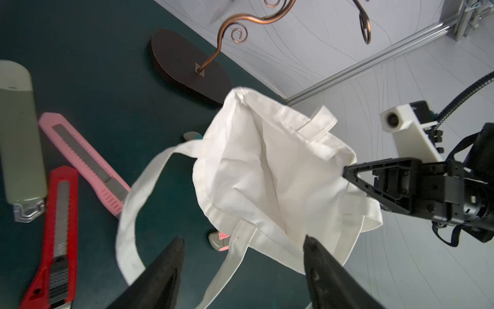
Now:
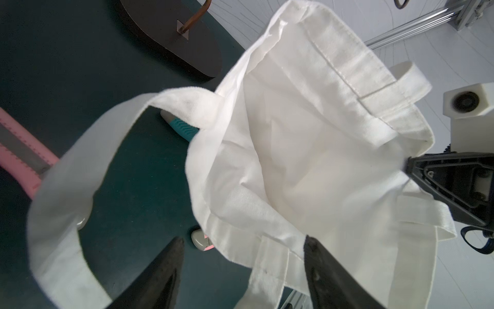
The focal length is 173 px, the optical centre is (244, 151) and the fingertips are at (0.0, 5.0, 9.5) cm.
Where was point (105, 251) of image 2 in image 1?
[144, 242]
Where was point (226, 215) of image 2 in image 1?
[221, 207]
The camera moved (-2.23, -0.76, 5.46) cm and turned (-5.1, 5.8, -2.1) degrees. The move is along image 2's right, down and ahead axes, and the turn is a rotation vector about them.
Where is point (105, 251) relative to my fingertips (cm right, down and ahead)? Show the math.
Match in image 1: (144, 242)
Lens distortion: small
Corrected for the turn = (144, 242) rotated by (5.1, -5.8, 2.1) degrees = (121, 224)
Shift in y = 224 - 251 = -27 px
Pixels from centre = 224 - 151 = 73 px
Depth = (focal length * move down - pixels from centre * move ahead) / shift = (173 * (-0.76) - 73 * 5.46) / (-27) = (-131.48 - 398.58) / (-27) = -530.06 / (-27) = 19.6 cm
Right of the camera ≈ -15.8 cm
Down from the camera ≈ 10.7 cm
From the fingertips = (right, down, depth) - fingertips = (-15.8, 10.7, 19.6) - (0.0, 5.0, 9.5) = (-15.8, 5.7, 10.1) cm
Between the fingers? no
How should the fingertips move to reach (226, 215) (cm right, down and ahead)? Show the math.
Match in image 1: (221, 207)
Lens distortion: small
Corrected for the turn = (221, 207) rotated by (5.1, -5.8, 2.1) degrees = (202, 190)
Shift in y = 190 - 215 = -25 px
Pixels from centre = 190 - 151 = 39 px
Depth = (focal length * move down - pixels from centre * move ahead) / shift = (173 * (-0.76) - 39 * 5.46) / (-25) = (-131.48 - 212.94) / (-25) = -344.42 / (-25) = 13.8 cm
Right of the camera ≈ -1.4 cm
Down from the camera ≈ 4.8 cm
From the fingertips = (right, down, depth) - fingertips = (-1.4, 4.8, 13.8) - (0.0, 5.0, 9.5) = (-1.4, -0.2, 4.3) cm
Between the fingers? no
